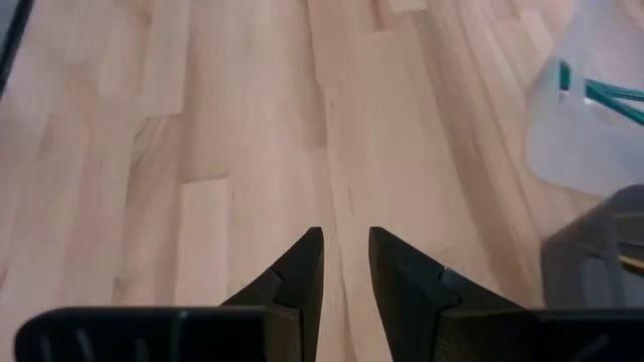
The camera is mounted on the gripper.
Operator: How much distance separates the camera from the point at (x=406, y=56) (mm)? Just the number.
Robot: 339
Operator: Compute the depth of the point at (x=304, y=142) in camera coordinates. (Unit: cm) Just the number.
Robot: 30.4
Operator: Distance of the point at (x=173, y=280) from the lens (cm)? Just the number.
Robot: 25.9
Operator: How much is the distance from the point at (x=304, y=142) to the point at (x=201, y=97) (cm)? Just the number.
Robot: 11.9
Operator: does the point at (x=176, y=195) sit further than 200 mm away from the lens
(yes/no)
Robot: yes
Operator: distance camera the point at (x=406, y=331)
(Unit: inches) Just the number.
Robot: 3.0
